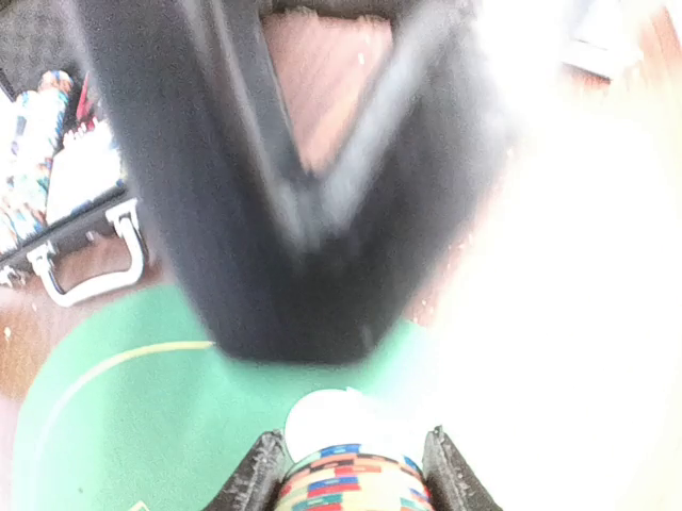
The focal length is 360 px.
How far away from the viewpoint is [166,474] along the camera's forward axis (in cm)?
17.1

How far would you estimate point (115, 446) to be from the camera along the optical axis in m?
0.179

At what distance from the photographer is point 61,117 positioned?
231 mm

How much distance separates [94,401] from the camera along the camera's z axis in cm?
18.8

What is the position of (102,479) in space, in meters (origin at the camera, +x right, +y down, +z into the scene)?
(-0.170, 0.147, 0.175)

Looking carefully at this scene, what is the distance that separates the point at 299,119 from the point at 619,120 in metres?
0.218

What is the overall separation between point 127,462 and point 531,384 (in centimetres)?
24.5

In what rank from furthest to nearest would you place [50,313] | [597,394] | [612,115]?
[50,313] > [612,115] > [597,394]

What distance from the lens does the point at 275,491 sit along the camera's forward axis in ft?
0.243

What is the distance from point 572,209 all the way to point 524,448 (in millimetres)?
133

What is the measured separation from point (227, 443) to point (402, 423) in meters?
0.095

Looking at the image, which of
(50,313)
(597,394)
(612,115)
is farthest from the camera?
(50,313)

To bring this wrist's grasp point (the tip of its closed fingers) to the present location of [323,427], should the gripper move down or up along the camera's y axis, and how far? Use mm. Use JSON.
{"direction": "down", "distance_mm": 28}

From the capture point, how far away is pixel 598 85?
192 mm

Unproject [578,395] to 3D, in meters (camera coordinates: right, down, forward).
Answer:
(0.118, 0.068, 0.153)

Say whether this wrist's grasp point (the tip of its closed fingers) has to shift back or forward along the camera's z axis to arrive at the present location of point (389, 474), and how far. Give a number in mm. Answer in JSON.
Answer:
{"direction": "back", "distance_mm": 28}

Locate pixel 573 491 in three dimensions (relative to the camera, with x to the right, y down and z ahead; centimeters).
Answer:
(11.8, 12.0, 13.9)

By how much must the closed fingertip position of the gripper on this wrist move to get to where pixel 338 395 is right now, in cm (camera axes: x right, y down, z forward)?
(-0.7, 1.1, 7.5)

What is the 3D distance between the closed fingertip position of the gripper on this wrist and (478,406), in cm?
9.2

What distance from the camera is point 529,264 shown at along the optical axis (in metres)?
0.174

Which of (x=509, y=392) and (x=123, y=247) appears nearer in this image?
(x=509, y=392)

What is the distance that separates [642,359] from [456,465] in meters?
0.161

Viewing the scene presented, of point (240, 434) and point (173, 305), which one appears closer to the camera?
point (240, 434)

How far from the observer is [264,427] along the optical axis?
0.171 meters

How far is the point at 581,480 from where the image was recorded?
0.140 m

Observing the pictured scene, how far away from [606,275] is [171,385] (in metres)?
0.256
